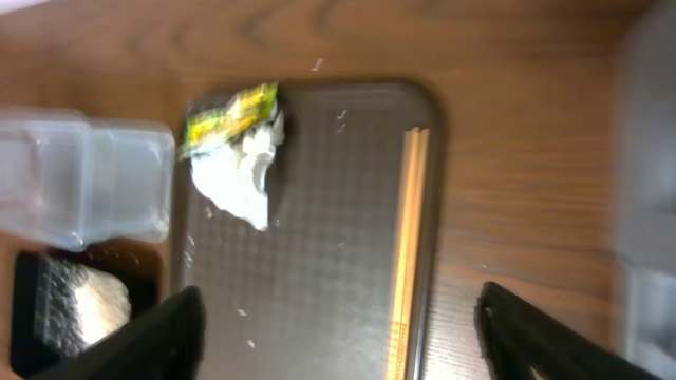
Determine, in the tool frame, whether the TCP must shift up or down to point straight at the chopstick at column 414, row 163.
down

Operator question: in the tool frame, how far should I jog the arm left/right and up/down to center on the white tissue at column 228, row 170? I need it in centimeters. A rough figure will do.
left: 11 / down: 6

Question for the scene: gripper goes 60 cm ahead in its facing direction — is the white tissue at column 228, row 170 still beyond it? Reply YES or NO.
NO.

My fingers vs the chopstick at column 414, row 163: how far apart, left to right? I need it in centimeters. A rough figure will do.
right: 7

